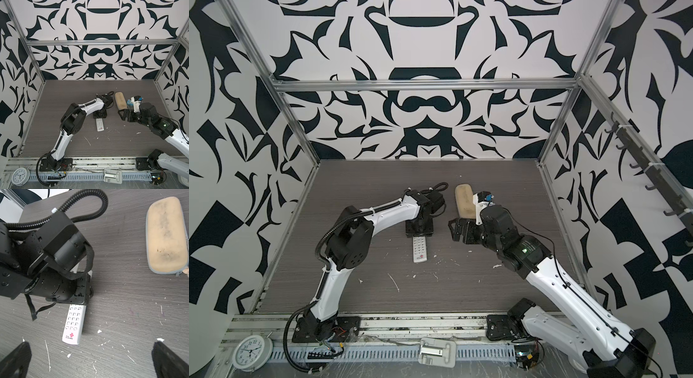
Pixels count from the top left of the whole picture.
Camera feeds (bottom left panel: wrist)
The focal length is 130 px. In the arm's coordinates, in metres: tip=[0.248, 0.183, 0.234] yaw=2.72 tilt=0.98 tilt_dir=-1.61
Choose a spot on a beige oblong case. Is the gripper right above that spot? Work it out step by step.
Beige oblong case: at (166, 236)
Going straight down, the gripper lands at: (140, 338)
Error right in the picture: about 0.091 m
Error up in the picture: about 0.190 m
Picture right, in the arm's axes = (cos(yaw), sin(yaw)) = (cos(2.72), sin(2.72)) = (-0.912, 0.409)
Picture up, in the arm's axes = (-sin(yaw), cos(yaw)) = (-0.409, -0.912)
Move = error right * picture right + error up * picture up = 0.091 * (-0.912, 0.409) + 0.190 * (-0.409, -0.912) = (-0.161, -0.136) m
Target = tip + move = (0.248, 0.183) + (-0.161, -0.136) = (0.087, 0.047) m
Distance to move = sqrt((-0.161)^2 + (-0.136)^2) = 0.211 m
Lined up (within 0.02 m)? 0.211 >= 0.02, so no
